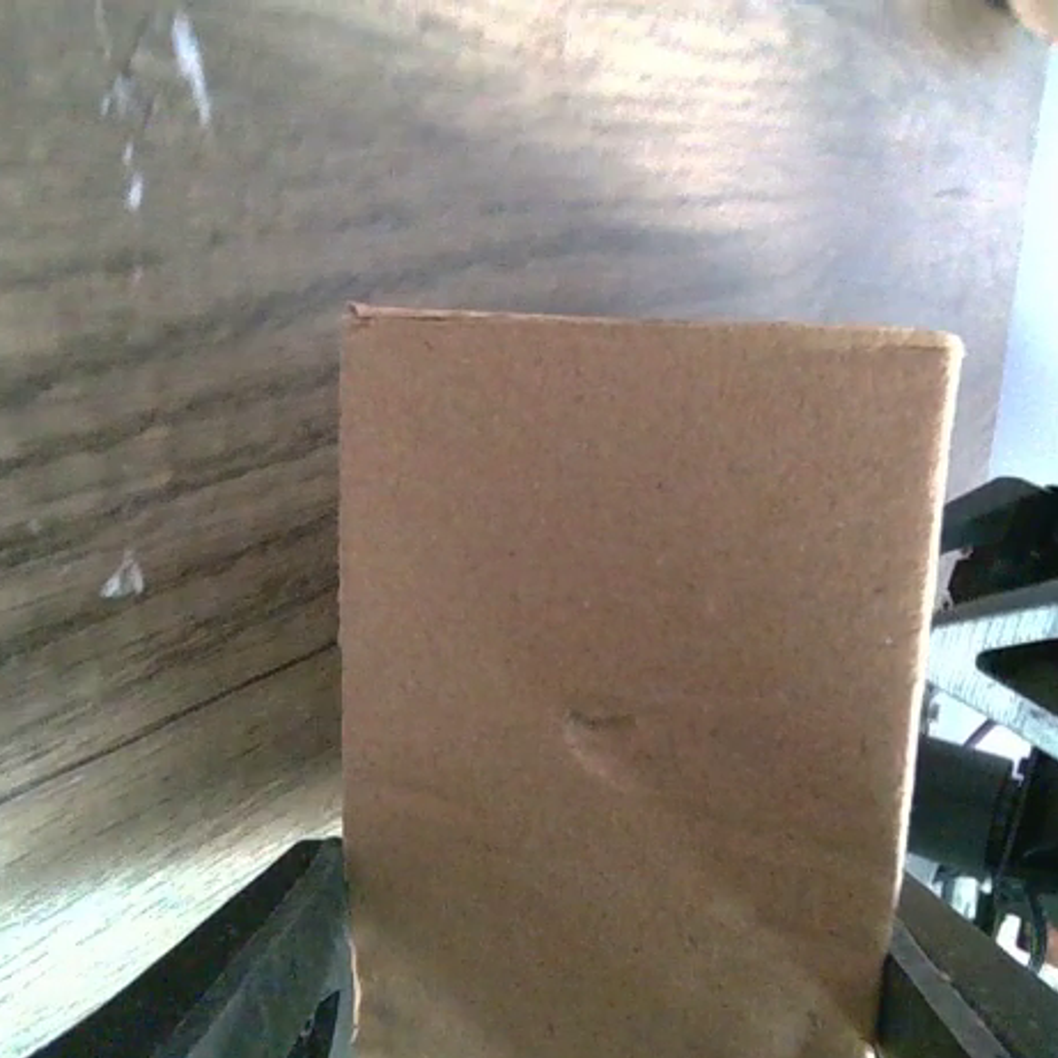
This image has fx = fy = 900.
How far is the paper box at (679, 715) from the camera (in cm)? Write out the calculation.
Physical size ≈ 4.9 cm
Edge pixels: (346, 703), (914, 725)
Size in pixels = √((914 - 346)² + (725 - 703)²) = 568 px
Distance from the camera = focal length · physical size / size in pixels = 900 · 4.9 / 568 = 7.8 cm
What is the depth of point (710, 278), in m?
0.234
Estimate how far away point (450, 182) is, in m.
0.150
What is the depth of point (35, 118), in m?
0.096
